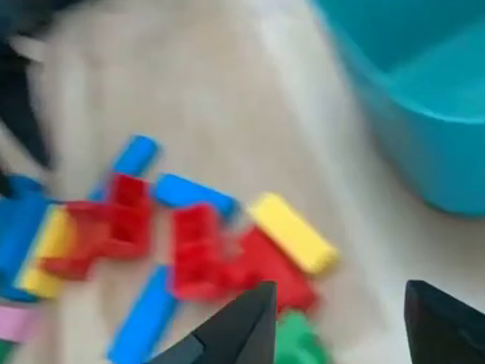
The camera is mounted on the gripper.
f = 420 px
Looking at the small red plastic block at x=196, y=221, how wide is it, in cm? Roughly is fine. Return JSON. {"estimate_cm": 3}
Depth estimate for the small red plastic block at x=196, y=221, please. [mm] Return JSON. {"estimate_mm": 297}
